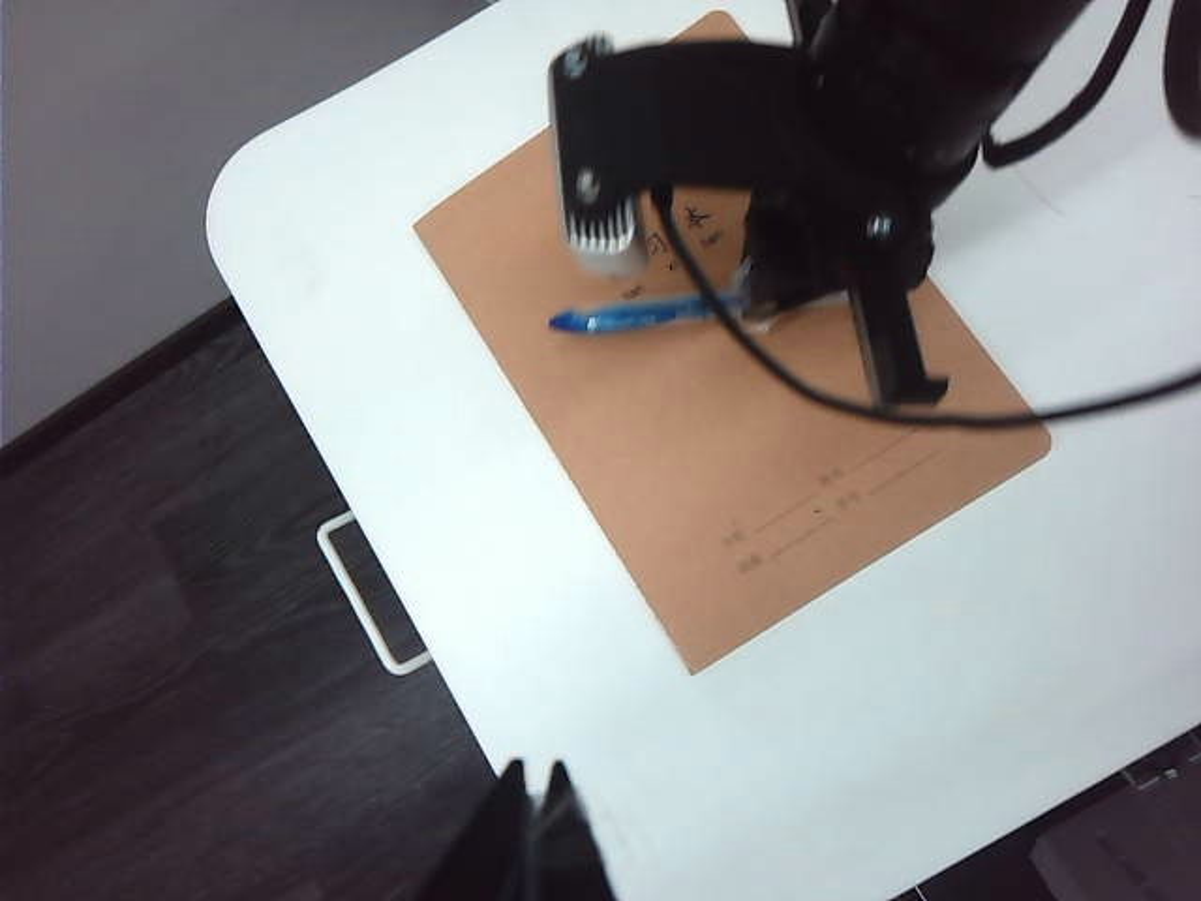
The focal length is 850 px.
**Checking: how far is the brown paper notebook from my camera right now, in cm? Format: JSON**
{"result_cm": 37.4}

